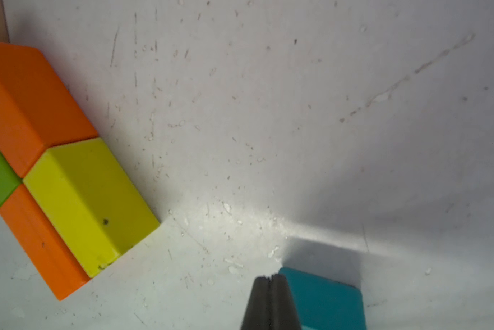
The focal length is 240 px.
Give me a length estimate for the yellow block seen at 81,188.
roughly 59 millimetres
